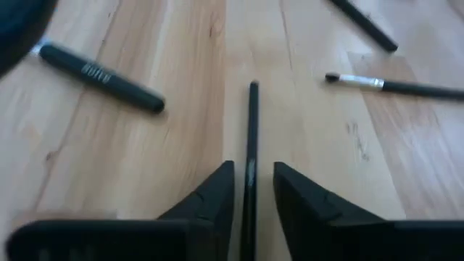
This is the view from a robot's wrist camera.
Jaw opening for the thicker brush at (101, 76)?
(1) 11mm
(2) 21mm
=> (1) 11mm
Judging from the image, how far is the thicker brush at (101, 76) from the thin black brush handle at (252, 124)?
(1) 25mm
(2) 44mm
(3) 77mm
=> (3) 77mm
How far does the camera sit from the thicker brush at (101, 76)?
(1) 53mm
(2) 113mm
=> (2) 113mm
Report the depth value at the thin black brush handle at (252, 124).
(1) 27mm
(2) 55mm
(3) 113mm
=> (3) 113mm
